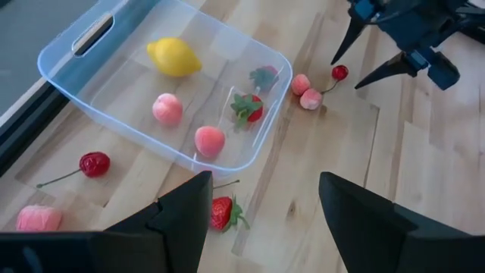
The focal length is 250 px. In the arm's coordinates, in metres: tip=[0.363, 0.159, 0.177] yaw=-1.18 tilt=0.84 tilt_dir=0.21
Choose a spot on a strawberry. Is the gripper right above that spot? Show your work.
Strawberry: at (222, 212)
Going straight down, the gripper lands at: (226, 226)
Error right in the image ≈ -0.006 m
Error up in the image ≈ 0.011 m
Image right, in the arm's axes = (cos(yaw), sin(yaw)) = (cos(-1.18), sin(-1.18)) = (0.381, -0.925)
Image up, in the arm's axes = (-sin(yaw), cos(yaw)) = (0.925, 0.381)
Move = error right × image right + error up × image up = -0.006 × (0.381, -0.925) + 0.011 × (0.925, 0.381) = (0.008, 0.010) m
Target = tip + move = (0.363, 0.159) + (0.008, 0.010) = (0.371, 0.169) m
Distance to move = √(0.008² + 0.010²) = 0.013 m
Lined up (within 0.02 m)? 0.013 < 0.02, so yes
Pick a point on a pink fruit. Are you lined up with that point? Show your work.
Pink fruit: at (38, 218)
Going straight down, the gripper lands at: (226, 226)
Error right in the image ≈ -0.157 m
Error up in the image ≈ 0.001 m
Image right, in the arm's axes = (cos(yaw), sin(yaw)) = (cos(-1.18), sin(-1.18)) = (0.381, -0.925)
Image up, in the arm's axes = (-sin(yaw), cos(yaw)) = (0.925, 0.381)
Move = error right × image right + error up × image up = -0.157 × (0.381, -0.925) + 0.001 × (0.925, 0.381) = (-0.059, 0.146) m
Target = tip + move = (0.363, 0.159) + (-0.059, 0.146) = (0.304, 0.305) m
Distance to move = √((-0.059)² + 0.146²) = 0.157 m
Lined up (within 0.02 m)? 0.157 ≥ 0.02, so no
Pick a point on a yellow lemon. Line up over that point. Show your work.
Yellow lemon: at (174, 56)
Going straight down, the gripper lands at: (226, 226)
Error right in the image ≈ -0.069 m
Error up in the image ≈ 0.174 m
Image right, in the arm's axes = (cos(yaw), sin(yaw)) = (cos(-1.18), sin(-1.18)) = (0.381, -0.925)
Image up, in the arm's axes = (-sin(yaw), cos(yaw)) = (0.925, 0.381)
Move = error right × image right + error up × image up = -0.069 × (0.381, -0.925) + 0.174 × (0.925, 0.381) = (0.135, 0.130) m
Target = tip + move = (0.363, 0.159) + (0.135, 0.130) = (0.498, 0.289) m
Distance to move = √(0.135² + 0.130²) = 0.187 m
Lined up before the move (within 0.02 m)? 0.187 ≥ 0.02, so no
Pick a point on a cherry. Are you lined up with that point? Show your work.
Cherry: at (95, 164)
Going straight down, the gripper lands at: (226, 226)
Error right in the image ≈ -0.127 m
Error up in the image ≈ 0.052 m
Image right, in the arm's axes = (cos(yaw), sin(yaw)) = (cos(-1.18), sin(-1.18)) = (0.381, -0.925)
Image up, in the arm's axes = (-sin(yaw), cos(yaw)) = (0.925, 0.381)
Move = error right × image right + error up × image up = -0.127 × (0.381, -0.925) + 0.052 × (0.925, 0.381) = (0.000, 0.137) m
Target = tip + move = (0.363, 0.159) + (0.000, 0.137) = (0.363, 0.296) m
Distance to move = √(0.000² + 0.137²) = 0.137 m
Lined up (within 0.02 m)? 0.137 ≥ 0.02, so no
